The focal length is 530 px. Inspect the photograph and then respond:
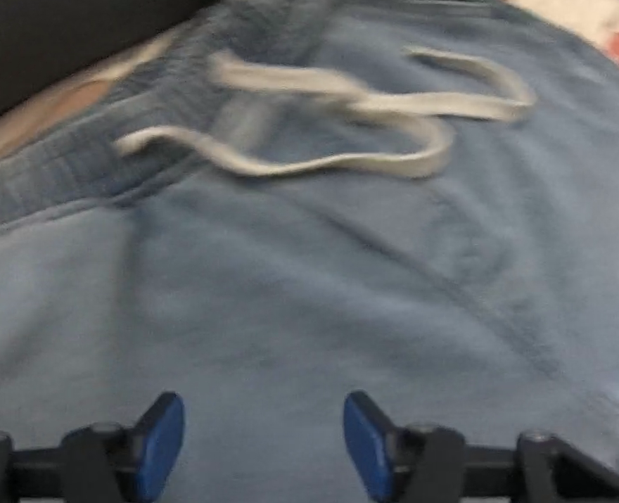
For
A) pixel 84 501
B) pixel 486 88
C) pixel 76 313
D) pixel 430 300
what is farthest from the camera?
pixel 486 88

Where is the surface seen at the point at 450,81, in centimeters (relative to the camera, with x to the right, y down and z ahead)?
(8.9, -10.7, 30.9)

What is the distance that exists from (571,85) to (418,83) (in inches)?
5.01

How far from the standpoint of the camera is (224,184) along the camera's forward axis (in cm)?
23.9

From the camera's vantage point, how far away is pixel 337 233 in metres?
0.235

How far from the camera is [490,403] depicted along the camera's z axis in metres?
0.209

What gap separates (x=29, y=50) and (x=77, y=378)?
6.47 inches

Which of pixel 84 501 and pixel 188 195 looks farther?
pixel 188 195

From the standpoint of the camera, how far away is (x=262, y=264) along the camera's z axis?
0.225 m

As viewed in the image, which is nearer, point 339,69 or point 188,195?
point 188,195

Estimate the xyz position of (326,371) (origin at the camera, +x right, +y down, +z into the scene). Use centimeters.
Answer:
(0.7, 4.8, 20.6)

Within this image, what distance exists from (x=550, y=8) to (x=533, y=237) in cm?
22.9

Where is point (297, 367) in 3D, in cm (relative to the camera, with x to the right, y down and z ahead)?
(-0.4, 4.6, 20.6)

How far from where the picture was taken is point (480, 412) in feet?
0.679

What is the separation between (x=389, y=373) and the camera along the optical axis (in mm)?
208

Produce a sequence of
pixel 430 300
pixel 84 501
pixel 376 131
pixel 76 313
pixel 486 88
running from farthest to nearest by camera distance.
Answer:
pixel 486 88 > pixel 376 131 > pixel 430 300 > pixel 76 313 > pixel 84 501

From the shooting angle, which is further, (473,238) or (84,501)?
(473,238)

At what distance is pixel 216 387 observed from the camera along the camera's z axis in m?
0.201

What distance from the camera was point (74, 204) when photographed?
8.30 inches

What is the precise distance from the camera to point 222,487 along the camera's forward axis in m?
0.185

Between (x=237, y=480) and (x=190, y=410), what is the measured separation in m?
0.034

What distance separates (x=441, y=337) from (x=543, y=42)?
0.839 feet

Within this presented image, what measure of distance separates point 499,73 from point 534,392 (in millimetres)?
211
